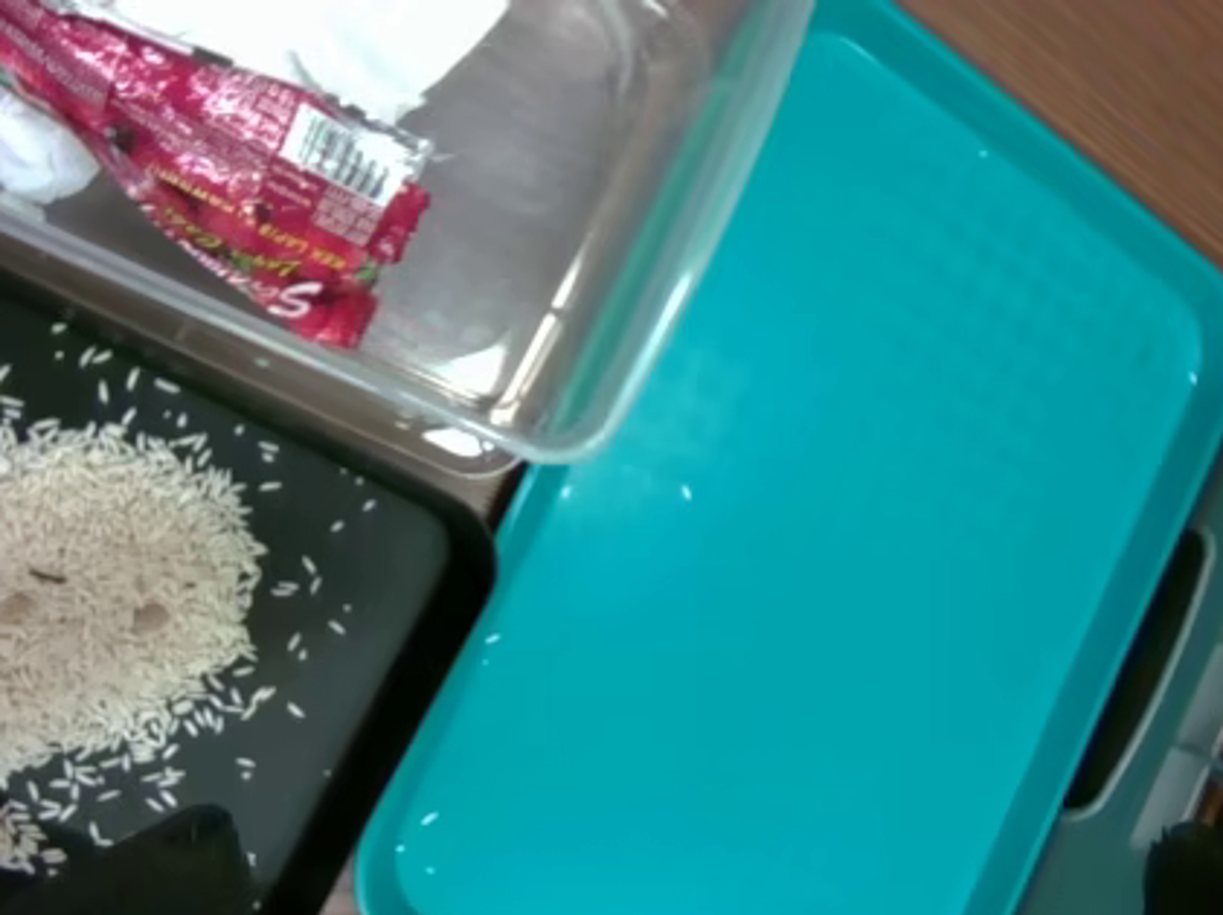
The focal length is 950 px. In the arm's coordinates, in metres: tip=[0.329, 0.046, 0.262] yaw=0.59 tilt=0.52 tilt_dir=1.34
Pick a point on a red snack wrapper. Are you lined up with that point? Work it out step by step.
Red snack wrapper: pixel (274, 187)
Spot straight below the gripper: (415, 539)
Offset right in the picture ≈ -0.043 m
Offset up in the picture ≈ 0.110 m
Picture right, in the arm's axes = (cos(yaw), sin(yaw)) = (cos(0.59), sin(0.59)) = (0.831, 0.556)
Picture up, in the arm's axes = (-sin(yaw), cos(yaw)) = (-0.556, 0.831)
Move = offset right × picture right + offset up × picture up = -0.043 × (0.831, 0.556) + 0.110 × (-0.556, 0.831) = (-0.097, 0.068) m
Goal = tip + move = (0.329, 0.046) + (-0.097, 0.068) = (0.232, 0.114) m
Length of the move = √((-0.097)² + 0.068²) = 0.118 m
Lined up (within 0.02 m)? 0.118 ≥ 0.02, so no
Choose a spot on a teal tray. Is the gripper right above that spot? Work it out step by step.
Teal tray: pixel (718, 808)
Spot straight below the gripper: (415, 539)
Offset right in the picture ≈ 0.122 m
Offset up in the picture ≈ -0.120 m
Picture right, in the arm's axes = (cos(yaw), sin(yaw)) = (cos(0.59), sin(0.59)) = (0.831, 0.556)
Picture up, in the arm's axes = (-sin(yaw), cos(yaw)) = (-0.556, 0.831)
Move = offset right × picture right + offset up × picture up = 0.122 × (0.831, 0.556) + (-0.120) × (-0.556, 0.831) = (0.168, -0.032) m
Goal = tip + move = (0.329, 0.046) + (0.168, -0.032) = (0.497, 0.014) m
Length of the move = √(0.168² + (-0.032)²) = 0.171 m
Lined up (within 0.02 m)? 0.171 ≥ 0.02, so no
